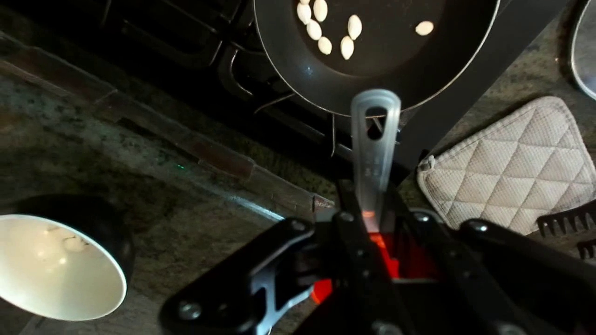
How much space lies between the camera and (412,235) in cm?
12.3

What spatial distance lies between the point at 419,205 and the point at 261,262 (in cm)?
45.2

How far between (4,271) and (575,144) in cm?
63.1

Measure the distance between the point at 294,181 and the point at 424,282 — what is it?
0.397m

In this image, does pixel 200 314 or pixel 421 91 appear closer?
pixel 200 314

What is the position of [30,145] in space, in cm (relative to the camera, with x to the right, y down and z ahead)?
(-21.9, -1.9, 27.7)

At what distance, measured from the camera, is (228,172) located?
0.426m

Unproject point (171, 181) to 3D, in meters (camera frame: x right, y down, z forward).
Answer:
(-0.110, 0.011, 0.293)

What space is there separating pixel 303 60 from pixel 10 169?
0.273m

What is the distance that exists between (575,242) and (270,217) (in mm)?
489

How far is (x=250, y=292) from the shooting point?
0.094m

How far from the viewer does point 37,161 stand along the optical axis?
28.5 centimetres

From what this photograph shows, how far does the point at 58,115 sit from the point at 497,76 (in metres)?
0.442

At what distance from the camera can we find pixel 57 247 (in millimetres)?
307

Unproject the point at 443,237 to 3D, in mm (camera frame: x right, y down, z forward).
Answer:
(46, 22, 110)

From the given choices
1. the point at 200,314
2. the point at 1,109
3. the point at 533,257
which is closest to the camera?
the point at 200,314

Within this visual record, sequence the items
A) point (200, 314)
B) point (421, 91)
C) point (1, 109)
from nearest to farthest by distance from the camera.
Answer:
point (200, 314) < point (1, 109) < point (421, 91)

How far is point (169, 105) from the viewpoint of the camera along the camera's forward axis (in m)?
0.439

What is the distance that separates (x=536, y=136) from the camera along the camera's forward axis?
44.3 centimetres

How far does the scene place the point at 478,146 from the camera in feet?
1.476

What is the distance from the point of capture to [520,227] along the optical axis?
1.692 ft

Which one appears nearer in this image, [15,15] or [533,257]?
[533,257]
